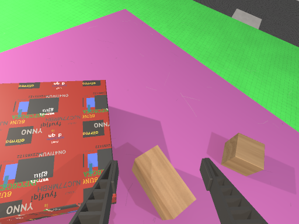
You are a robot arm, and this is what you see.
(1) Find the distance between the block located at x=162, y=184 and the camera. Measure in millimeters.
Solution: Around 176 millimeters.
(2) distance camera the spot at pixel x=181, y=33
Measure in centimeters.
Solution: That's 40.9 centimeters.
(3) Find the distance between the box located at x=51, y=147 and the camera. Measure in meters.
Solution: Roughly 0.166 meters.
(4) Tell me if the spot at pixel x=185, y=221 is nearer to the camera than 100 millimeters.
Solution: no
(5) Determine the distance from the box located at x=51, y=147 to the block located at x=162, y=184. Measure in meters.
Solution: My estimate is 0.113 meters.
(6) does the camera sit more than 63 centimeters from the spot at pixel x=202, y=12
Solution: no
